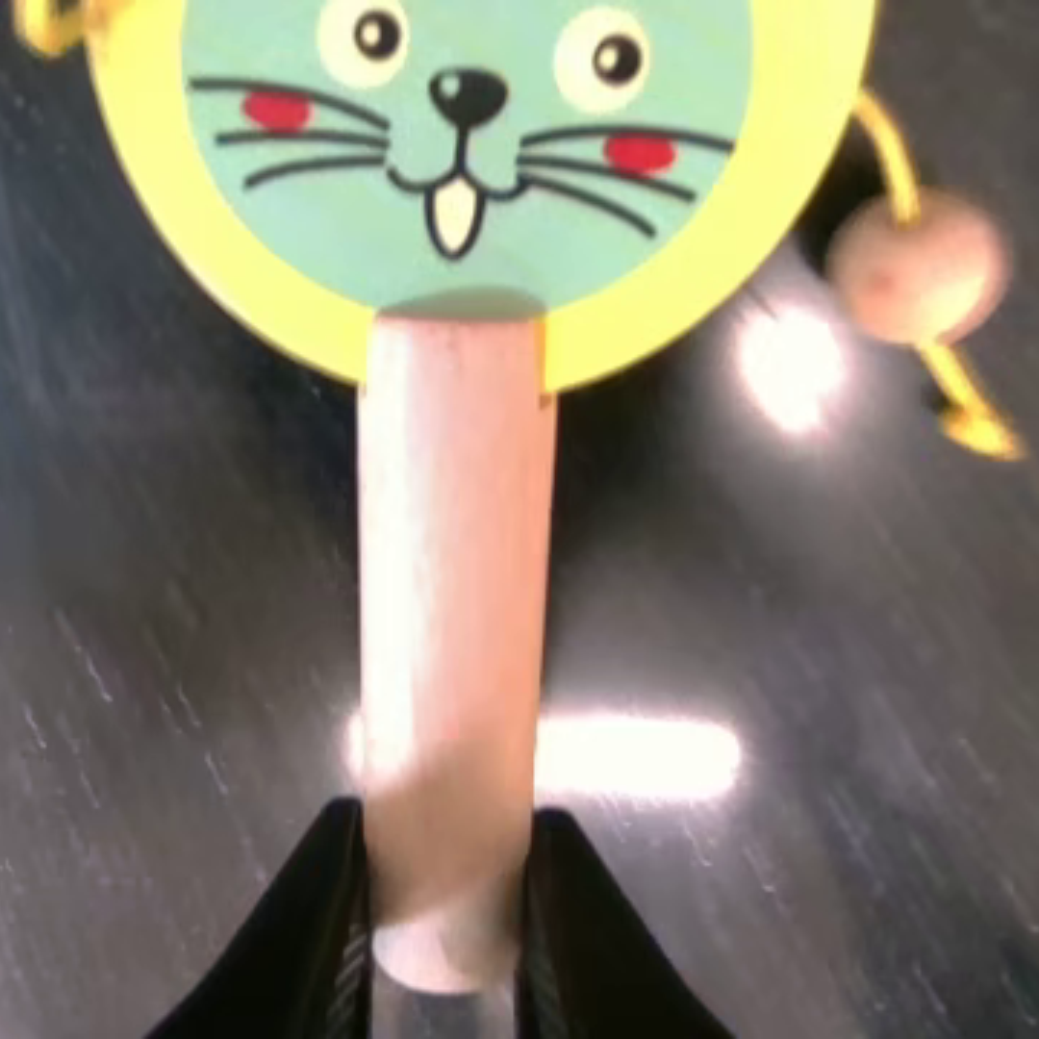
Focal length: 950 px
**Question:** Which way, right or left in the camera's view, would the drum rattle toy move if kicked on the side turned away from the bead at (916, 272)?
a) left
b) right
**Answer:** b)

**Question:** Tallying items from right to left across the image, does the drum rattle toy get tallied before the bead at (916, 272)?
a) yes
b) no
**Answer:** b)

